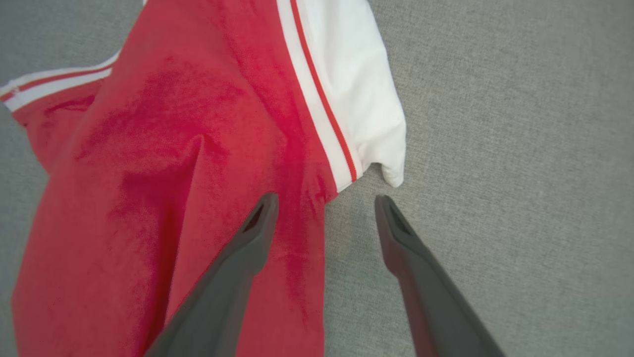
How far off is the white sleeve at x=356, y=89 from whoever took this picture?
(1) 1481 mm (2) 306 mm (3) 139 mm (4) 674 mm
(3)
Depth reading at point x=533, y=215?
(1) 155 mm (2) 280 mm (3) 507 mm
(1)
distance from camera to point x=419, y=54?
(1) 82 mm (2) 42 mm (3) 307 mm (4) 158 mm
(4)
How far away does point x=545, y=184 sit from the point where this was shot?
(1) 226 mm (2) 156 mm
(2)
